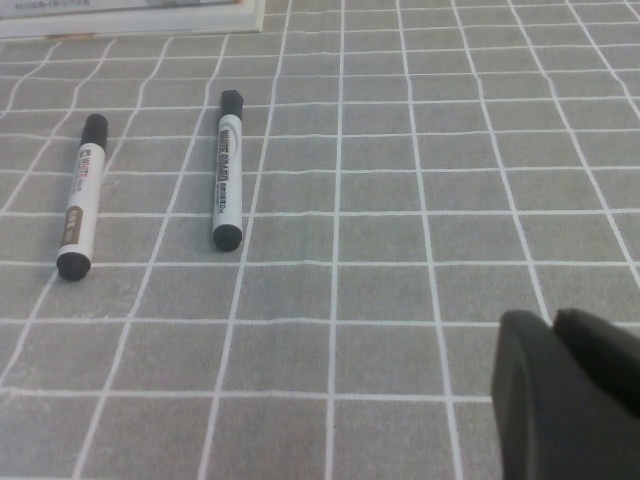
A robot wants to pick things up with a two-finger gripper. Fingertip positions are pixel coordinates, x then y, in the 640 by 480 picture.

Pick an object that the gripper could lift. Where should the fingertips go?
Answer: [[48, 202], [126, 188]]

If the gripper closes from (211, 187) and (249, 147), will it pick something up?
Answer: No

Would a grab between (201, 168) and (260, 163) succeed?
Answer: Yes

